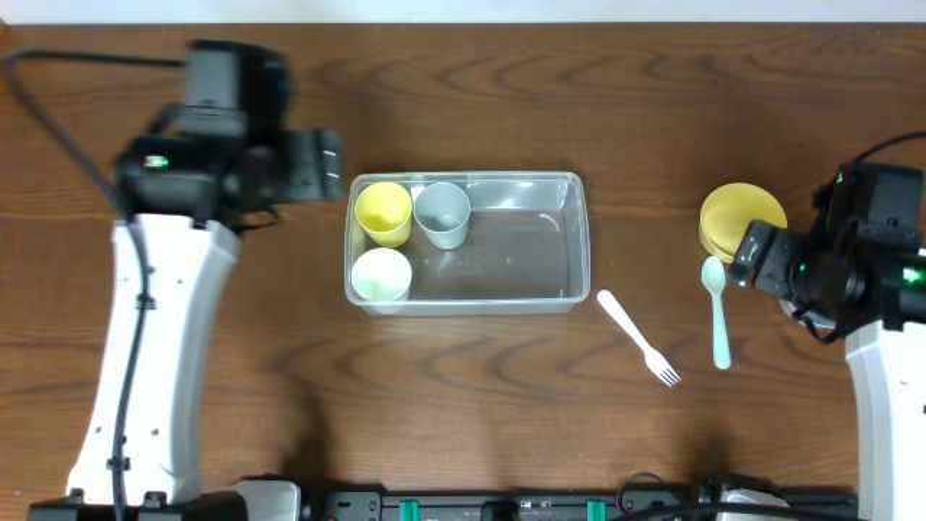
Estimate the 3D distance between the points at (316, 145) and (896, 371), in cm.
49.0
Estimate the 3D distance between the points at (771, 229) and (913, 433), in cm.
28.0
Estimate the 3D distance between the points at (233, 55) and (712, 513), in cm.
63.6
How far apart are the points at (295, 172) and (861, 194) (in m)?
0.485
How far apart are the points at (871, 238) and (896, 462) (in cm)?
18.0
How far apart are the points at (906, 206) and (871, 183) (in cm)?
3.0
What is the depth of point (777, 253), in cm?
64.4
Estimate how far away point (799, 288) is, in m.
0.613
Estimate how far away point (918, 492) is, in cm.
41.0
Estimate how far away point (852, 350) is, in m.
0.478
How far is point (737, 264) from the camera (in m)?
0.676
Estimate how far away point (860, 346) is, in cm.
46.9
